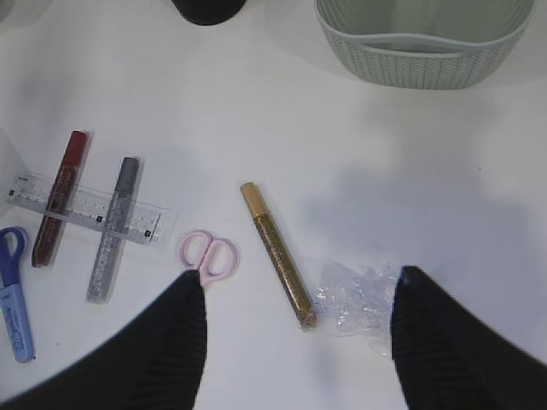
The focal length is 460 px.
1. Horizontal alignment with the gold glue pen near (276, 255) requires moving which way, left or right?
left
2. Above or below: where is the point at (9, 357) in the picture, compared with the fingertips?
below
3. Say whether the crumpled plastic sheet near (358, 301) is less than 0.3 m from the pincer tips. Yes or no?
yes
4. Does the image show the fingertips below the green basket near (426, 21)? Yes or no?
yes
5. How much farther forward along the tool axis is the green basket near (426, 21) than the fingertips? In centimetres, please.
32 cm
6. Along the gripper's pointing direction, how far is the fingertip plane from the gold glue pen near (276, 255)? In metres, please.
0.21 m
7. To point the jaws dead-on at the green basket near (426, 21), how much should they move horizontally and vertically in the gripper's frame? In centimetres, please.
right 12 cm, then up 4 cm
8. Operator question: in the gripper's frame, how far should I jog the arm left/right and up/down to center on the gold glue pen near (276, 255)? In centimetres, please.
left 1 cm, then down 13 cm
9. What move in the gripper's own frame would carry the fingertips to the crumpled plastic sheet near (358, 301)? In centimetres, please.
right 5 cm, then down 15 cm, then forward 18 cm
